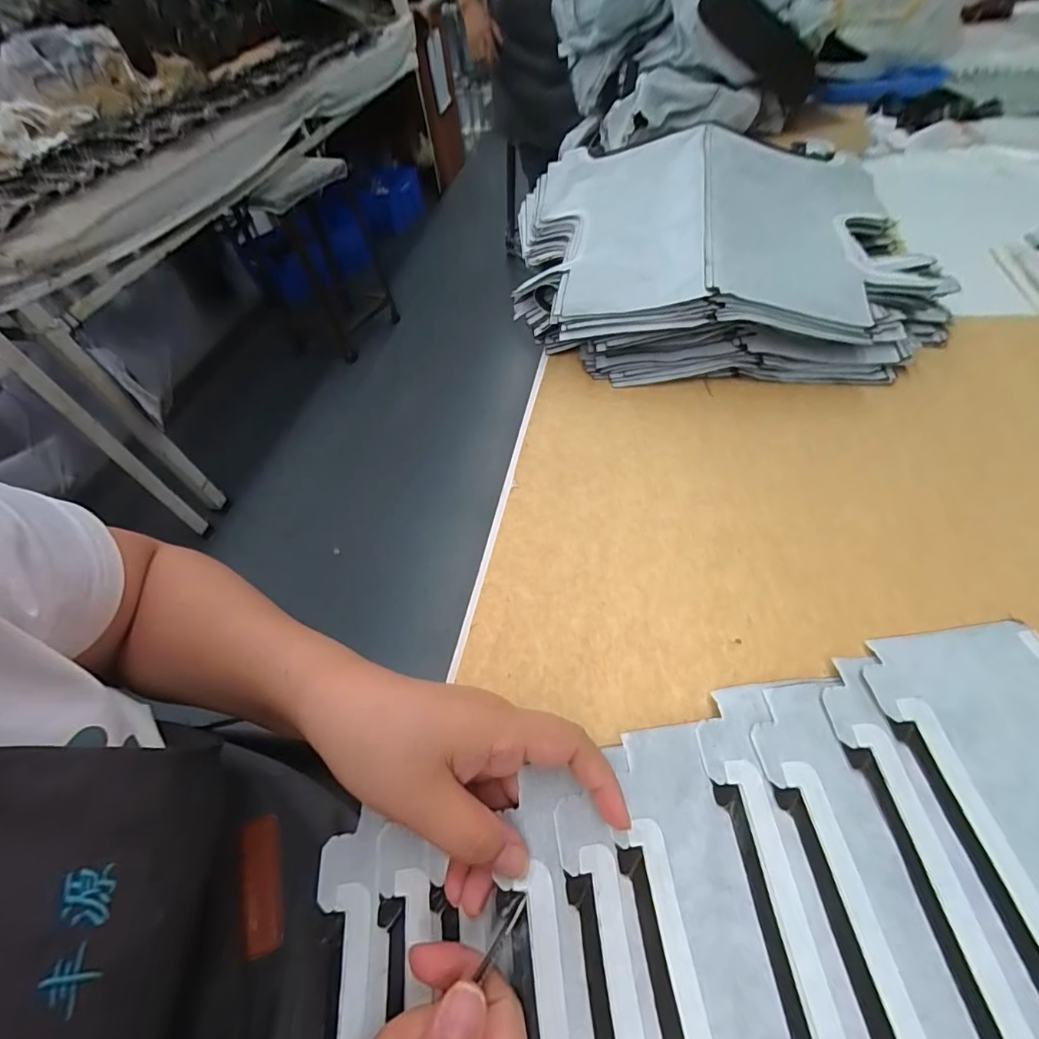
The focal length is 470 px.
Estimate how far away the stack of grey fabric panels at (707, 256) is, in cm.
46.0
